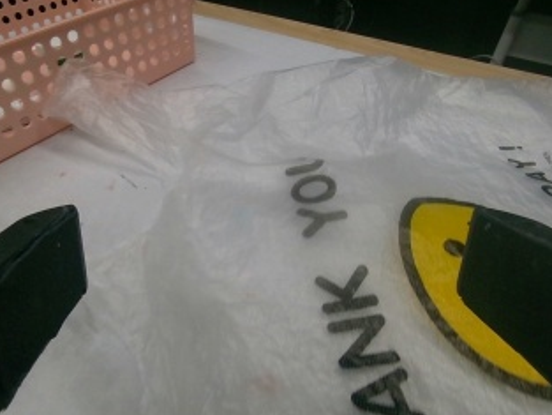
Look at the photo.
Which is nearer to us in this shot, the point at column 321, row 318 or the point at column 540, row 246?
The point at column 540, row 246.
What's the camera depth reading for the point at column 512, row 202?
242 mm.
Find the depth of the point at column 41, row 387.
161 mm.
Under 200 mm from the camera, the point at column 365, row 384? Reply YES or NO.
YES.
